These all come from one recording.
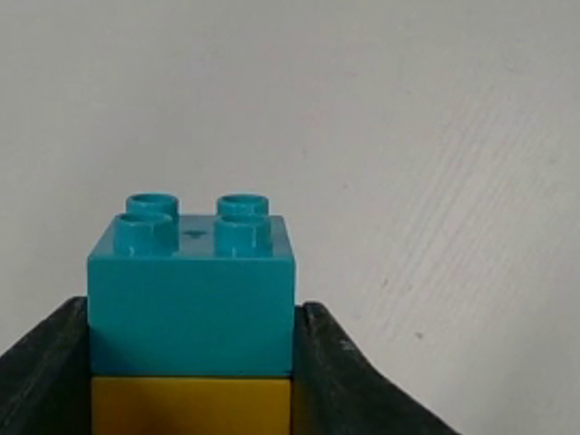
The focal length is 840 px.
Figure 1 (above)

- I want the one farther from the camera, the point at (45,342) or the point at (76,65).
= point at (76,65)
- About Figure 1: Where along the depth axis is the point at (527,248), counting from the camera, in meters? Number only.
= 0.344
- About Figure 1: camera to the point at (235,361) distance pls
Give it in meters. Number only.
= 0.126
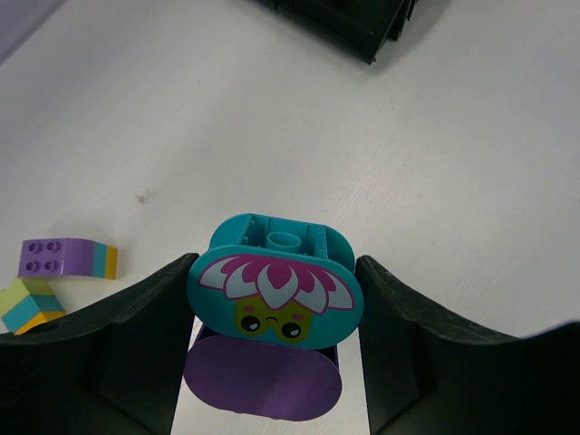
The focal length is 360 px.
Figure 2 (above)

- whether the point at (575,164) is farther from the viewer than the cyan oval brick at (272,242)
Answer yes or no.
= Yes.
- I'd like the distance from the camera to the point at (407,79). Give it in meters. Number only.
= 0.371
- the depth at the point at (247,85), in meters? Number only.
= 0.383
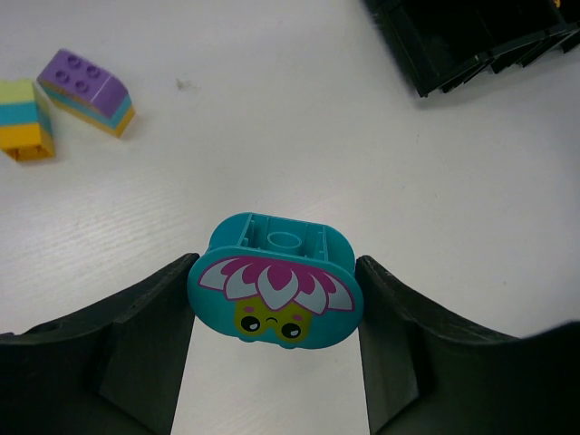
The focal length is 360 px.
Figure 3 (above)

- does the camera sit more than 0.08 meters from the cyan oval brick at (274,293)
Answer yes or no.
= Yes.
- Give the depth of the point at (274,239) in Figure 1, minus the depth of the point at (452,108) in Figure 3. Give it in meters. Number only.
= -0.310
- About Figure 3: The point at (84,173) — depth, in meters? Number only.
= 0.322
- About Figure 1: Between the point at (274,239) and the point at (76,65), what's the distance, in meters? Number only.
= 0.291
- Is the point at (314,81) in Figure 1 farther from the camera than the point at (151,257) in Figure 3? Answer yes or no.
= Yes.
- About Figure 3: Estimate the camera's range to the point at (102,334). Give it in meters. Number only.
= 0.073
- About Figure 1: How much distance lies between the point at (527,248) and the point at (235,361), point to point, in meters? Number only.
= 0.241
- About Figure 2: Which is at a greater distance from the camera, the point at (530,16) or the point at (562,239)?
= point at (530,16)
